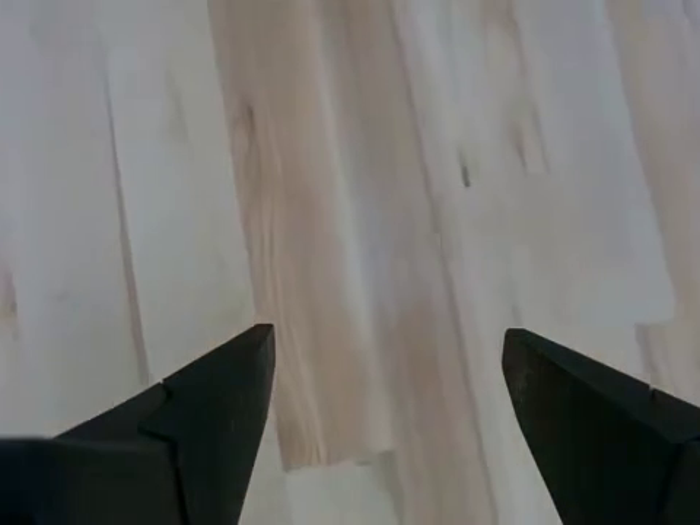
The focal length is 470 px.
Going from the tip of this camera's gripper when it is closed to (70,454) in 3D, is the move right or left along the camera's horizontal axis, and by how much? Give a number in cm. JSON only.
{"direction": "left", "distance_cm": 3.4}

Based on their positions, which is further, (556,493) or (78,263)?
(78,263)

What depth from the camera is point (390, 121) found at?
7.78 inches

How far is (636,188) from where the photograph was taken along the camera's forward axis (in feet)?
0.679

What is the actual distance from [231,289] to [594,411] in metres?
0.140

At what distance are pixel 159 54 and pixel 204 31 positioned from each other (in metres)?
0.021

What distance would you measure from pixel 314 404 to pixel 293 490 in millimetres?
33

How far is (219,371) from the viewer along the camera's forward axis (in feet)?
0.260

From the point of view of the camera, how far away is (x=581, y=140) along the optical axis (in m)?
0.206

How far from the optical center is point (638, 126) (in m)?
0.210

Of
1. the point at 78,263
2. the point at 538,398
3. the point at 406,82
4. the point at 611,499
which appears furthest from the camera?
the point at 406,82

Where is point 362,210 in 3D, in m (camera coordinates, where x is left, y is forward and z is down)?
(-0.005, 0.193, -0.021)

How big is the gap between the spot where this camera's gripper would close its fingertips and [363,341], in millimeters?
80

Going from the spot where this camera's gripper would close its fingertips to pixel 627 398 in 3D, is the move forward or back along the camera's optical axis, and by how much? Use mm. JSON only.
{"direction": "back", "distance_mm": 39}

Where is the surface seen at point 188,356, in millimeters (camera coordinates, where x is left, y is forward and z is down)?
(62, 180, 36)

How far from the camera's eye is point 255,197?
0.189m

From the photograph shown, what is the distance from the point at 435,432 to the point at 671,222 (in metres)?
0.139

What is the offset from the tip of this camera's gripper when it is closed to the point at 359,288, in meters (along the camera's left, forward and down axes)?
(0.006, 0.081, -0.009)

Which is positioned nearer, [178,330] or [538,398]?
[538,398]

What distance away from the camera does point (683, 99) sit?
21.4cm

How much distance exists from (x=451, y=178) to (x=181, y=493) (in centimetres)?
16.5

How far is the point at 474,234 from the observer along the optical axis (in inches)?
7.75

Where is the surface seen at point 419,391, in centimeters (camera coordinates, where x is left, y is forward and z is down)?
(-2.8, 18.8, 5.1)

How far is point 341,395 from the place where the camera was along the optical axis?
185mm

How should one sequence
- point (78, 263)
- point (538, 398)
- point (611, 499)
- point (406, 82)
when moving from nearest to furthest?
point (611, 499), point (538, 398), point (78, 263), point (406, 82)

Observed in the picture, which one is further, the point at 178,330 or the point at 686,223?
the point at 686,223

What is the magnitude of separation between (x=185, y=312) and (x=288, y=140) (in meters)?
0.079
